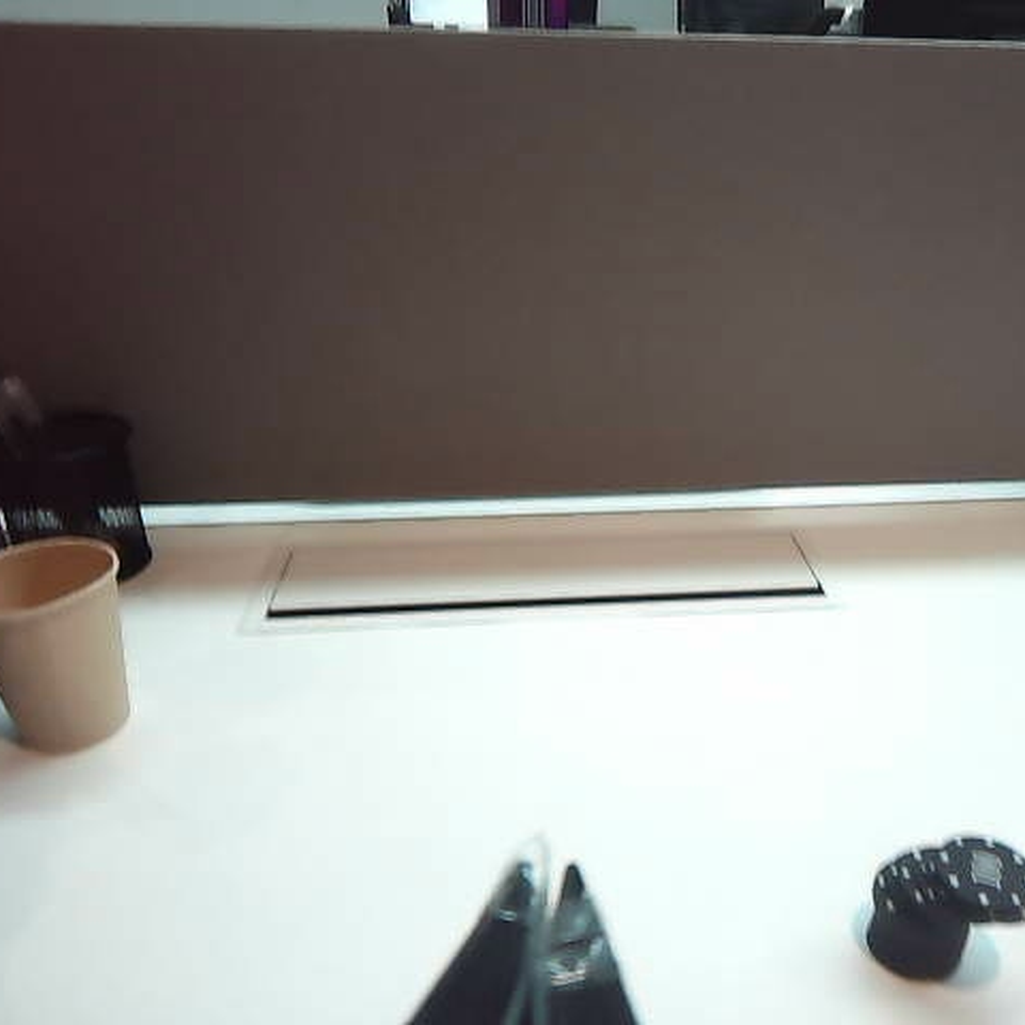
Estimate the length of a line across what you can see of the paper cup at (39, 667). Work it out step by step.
Real size ~ 10.7 cm
Edges: (29, 543), (46, 749)
Size in pixels = sqrt((46 - 29)**2 + (749 - 543)**2) = 207 px
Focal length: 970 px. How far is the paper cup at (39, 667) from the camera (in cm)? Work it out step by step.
Depth = focal length * real size / size in pixels = 970 * 10.7 / 207 = 50.1 cm
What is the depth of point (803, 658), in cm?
59.9
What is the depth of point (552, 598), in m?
0.654
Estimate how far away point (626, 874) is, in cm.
44.3
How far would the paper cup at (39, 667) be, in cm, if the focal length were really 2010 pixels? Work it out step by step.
Depth = focal length * real size / size in pixels = 2010 * 10.7 / 207 = 103.9 cm
